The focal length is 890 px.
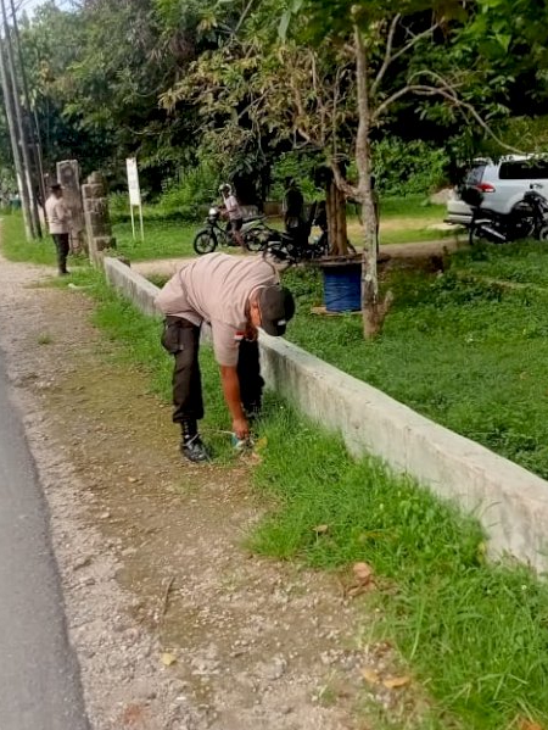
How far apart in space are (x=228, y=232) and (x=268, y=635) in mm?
15209

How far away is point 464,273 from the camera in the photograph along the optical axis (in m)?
12.0

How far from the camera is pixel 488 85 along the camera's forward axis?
8.86 m

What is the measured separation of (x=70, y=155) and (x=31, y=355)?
24.3m

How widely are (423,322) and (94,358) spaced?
3.42 metres

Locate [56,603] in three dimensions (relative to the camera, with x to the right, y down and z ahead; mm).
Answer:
(-1001, 1102, 4119)

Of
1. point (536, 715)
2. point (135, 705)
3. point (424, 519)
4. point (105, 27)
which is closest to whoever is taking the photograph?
point (536, 715)

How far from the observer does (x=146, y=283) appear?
1102 centimetres

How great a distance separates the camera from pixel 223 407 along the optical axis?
653cm

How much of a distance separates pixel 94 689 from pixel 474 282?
8721 mm

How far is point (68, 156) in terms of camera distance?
106 ft

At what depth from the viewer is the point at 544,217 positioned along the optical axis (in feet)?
56.2

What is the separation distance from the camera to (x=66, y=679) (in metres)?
3.51

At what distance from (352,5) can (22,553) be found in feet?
10.3

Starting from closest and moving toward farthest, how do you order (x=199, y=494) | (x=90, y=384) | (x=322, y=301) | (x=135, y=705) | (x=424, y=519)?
1. (x=135, y=705)
2. (x=424, y=519)
3. (x=199, y=494)
4. (x=90, y=384)
5. (x=322, y=301)

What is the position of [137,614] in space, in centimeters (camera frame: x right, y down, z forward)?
(-61, 111, 396)

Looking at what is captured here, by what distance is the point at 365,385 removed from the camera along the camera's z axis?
17.6 feet

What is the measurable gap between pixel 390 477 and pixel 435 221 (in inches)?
807

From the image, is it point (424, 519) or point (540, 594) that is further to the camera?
point (424, 519)

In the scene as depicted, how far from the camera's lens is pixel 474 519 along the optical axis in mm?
3787

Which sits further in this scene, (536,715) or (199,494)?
(199,494)

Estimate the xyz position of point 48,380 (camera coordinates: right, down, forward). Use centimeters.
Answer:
(-210, 15, 844)

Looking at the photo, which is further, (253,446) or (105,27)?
(105,27)
